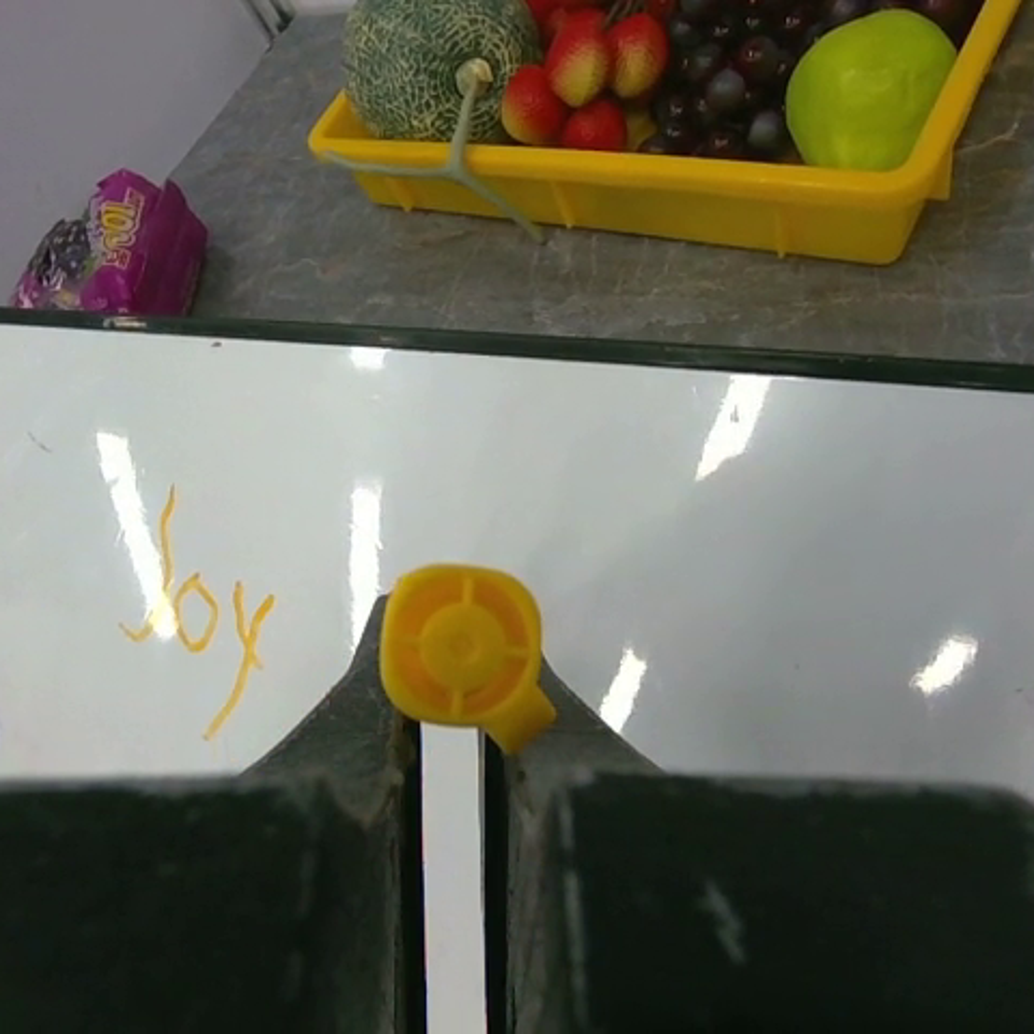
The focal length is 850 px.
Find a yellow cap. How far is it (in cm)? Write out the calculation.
Pixel: (459, 630)
Endpoints: (384, 619), (536, 673)
Size in the image = sqrt((536 - 384)^2 + (673 - 619)^2) = 161 px
Actual size ≈ 1.6 cm
Distance from the camera = focal length * actual size / size in the image = 850 * 1.6 / 161 = 8.4 cm
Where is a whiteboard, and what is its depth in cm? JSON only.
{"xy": [795, 576], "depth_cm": 18.6}
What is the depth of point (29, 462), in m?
0.277
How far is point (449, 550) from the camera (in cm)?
22.0
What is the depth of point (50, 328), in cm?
26.7
